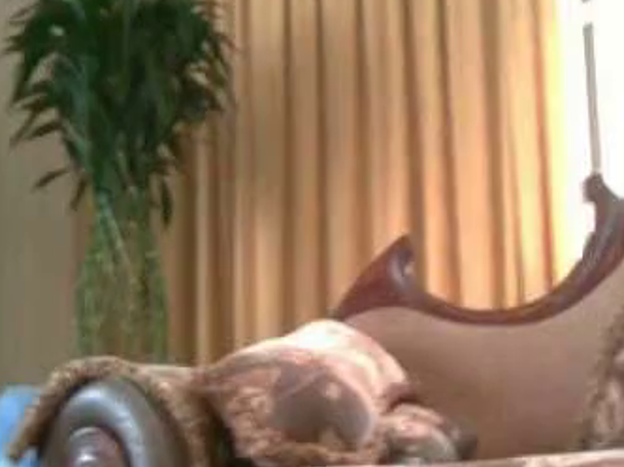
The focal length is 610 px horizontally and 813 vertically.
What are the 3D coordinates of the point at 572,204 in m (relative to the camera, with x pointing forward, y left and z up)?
(2.275, -0.991, 0.084)

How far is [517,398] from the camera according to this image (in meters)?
1.577

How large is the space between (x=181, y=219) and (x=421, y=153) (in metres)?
1.204

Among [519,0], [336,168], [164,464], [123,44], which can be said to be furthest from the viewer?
[336,168]

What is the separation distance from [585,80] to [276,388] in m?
1.801

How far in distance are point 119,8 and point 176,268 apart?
3.591 ft

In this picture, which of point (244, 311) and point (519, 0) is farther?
point (244, 311)

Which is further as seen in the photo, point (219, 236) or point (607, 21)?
point (219, 236)

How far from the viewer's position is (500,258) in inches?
94.58

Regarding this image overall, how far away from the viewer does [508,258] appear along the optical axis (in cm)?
238.9

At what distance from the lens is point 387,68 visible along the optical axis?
8.847 feet

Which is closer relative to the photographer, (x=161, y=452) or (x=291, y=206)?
(x=161, y=452)

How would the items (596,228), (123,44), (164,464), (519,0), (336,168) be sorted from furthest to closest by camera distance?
(336,168) > (519,0) > (123,44) > (596,228) > (164,464)

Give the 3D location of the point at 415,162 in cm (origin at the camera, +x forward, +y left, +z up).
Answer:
(259.4, -44.2, 21.9)

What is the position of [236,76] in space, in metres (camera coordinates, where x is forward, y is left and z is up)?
(3.045, 0.351, 0.556)

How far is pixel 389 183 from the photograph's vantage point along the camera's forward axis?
2.639 metres

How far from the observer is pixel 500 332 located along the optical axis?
1.680m

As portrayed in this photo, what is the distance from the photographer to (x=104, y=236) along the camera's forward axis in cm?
216.6

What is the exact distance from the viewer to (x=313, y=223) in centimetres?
278.4

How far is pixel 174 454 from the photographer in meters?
1.032

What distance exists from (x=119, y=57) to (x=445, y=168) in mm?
1271

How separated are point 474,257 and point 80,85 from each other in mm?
1517

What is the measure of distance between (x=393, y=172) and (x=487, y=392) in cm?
115.3
